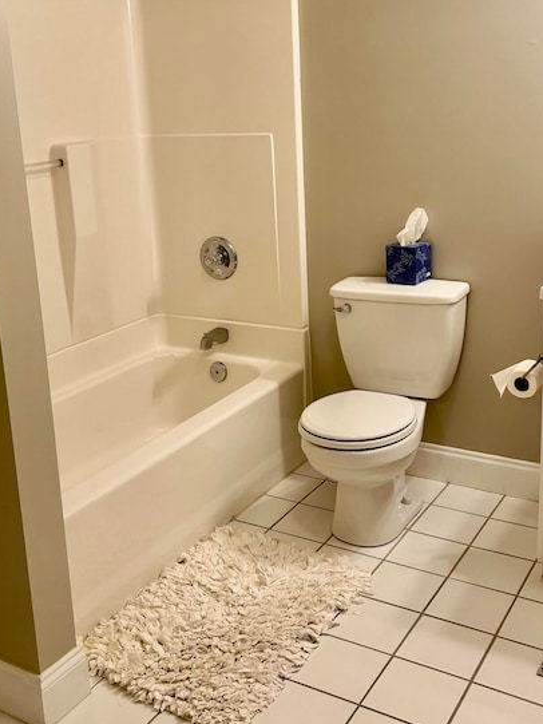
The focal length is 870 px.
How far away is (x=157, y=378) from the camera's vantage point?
3319 mm

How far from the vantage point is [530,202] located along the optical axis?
8.64 feet

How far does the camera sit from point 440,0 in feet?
8.53

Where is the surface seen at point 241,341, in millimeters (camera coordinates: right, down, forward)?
(-114, -78, 3292)

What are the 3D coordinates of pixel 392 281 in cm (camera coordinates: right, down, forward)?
(40, -27, 283)

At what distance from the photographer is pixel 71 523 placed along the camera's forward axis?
217 cm

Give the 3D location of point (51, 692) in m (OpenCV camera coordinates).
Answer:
(-0.49, 0.74, 2.01)

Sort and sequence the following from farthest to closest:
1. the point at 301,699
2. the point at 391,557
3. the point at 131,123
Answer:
the point at 131,123 > the point at 391,557 > the point at 301,699

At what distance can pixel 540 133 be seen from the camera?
2560mm

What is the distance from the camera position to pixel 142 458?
244cm

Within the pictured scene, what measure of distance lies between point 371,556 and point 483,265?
3.19 feet

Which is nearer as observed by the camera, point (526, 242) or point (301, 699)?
point (301, 699)

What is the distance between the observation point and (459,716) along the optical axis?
6.49 ft

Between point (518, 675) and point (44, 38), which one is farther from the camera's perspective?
point (44, 38)

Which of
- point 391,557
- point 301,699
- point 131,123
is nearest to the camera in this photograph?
point 301,699

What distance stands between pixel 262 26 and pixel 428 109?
2.15 feet

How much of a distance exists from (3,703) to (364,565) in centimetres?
104

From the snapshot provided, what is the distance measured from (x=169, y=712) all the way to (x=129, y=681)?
0.44 ft

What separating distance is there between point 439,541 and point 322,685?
74 cm

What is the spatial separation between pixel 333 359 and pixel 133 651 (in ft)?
4.37

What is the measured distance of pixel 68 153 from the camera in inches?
113

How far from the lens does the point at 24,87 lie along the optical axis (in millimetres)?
2725

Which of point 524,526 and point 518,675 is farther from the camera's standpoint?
point 524,526
